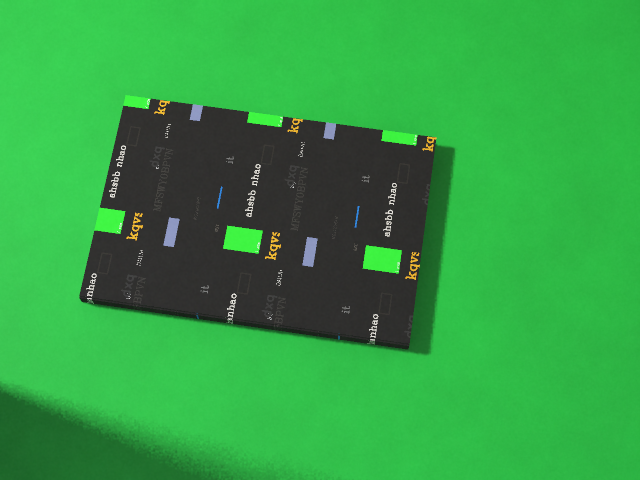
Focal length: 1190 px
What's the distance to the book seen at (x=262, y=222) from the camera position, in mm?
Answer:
Roughly 722 millimeters
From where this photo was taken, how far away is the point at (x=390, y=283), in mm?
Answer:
Roughly 709 millimeters
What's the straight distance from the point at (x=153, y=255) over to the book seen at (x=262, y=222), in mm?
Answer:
Roughly 68 millimeters
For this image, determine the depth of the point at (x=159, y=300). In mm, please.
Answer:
Roughly 706 millimeters
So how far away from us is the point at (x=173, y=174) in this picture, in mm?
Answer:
Roughly 733 millimeters
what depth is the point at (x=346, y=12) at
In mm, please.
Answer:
Roughly 783 millimeters
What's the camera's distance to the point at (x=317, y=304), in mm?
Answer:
Roughly 704 millimeters
